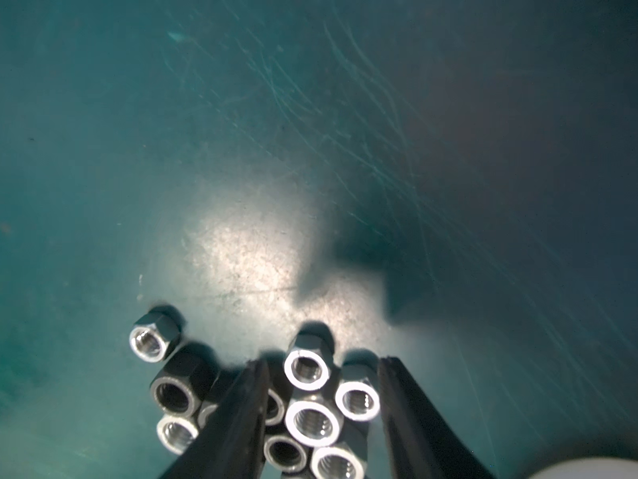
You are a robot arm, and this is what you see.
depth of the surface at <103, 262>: 12.5 cm.
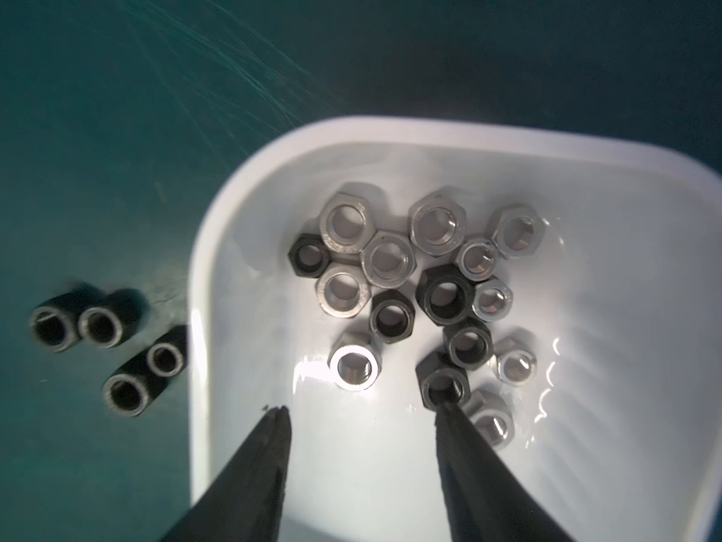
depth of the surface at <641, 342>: 12.9 cm.
